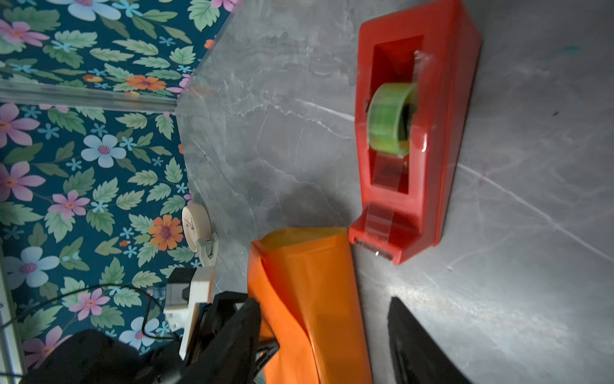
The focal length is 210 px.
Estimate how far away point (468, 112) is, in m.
0.160
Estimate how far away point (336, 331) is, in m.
0.225
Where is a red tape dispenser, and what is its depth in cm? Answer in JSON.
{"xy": [419, 45], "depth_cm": 12.4}
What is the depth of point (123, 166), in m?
0.650
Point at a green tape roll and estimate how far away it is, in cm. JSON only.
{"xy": [393, 103], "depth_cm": 12.4}
